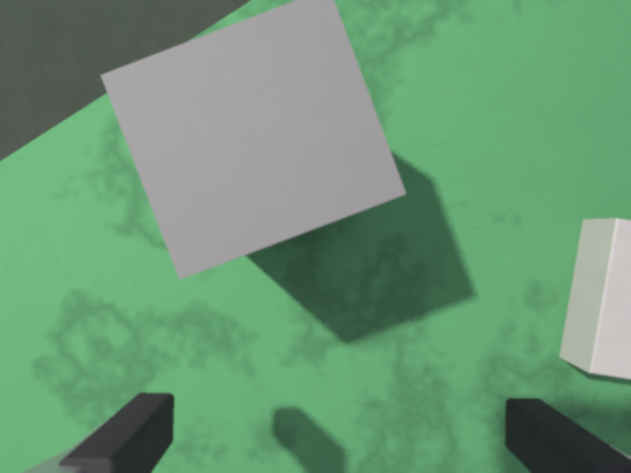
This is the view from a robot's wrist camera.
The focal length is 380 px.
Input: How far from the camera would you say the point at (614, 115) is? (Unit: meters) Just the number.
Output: 0.168
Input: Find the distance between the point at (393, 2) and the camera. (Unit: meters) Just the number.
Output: 0.167
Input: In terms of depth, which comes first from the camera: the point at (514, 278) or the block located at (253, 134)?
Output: block located at (253, 134)
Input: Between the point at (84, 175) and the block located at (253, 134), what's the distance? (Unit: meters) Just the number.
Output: 0.121
